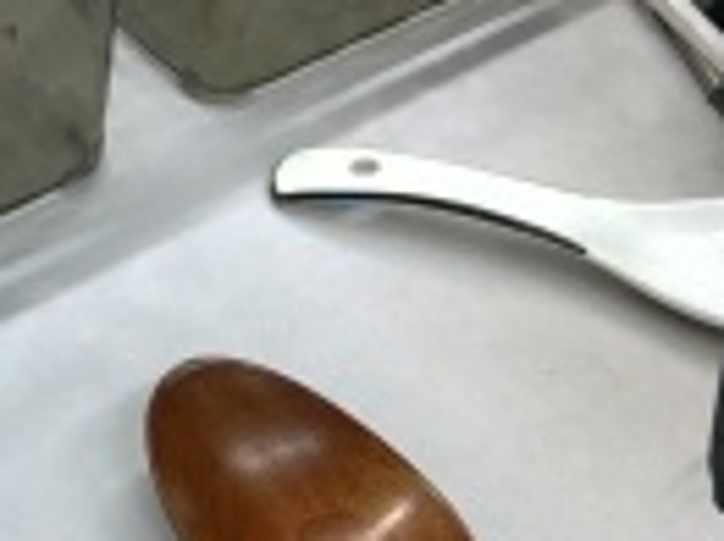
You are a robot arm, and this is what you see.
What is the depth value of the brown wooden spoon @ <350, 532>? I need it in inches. About 7.6 inches
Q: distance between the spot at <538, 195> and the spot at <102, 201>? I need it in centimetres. About 9.5 centimetres
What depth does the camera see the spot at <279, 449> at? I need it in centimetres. About 19.8 centimetres
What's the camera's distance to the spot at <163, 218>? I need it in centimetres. About 25.8 centimetres
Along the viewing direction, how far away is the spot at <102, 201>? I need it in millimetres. About 256 millimetres
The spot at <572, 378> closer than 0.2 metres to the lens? No
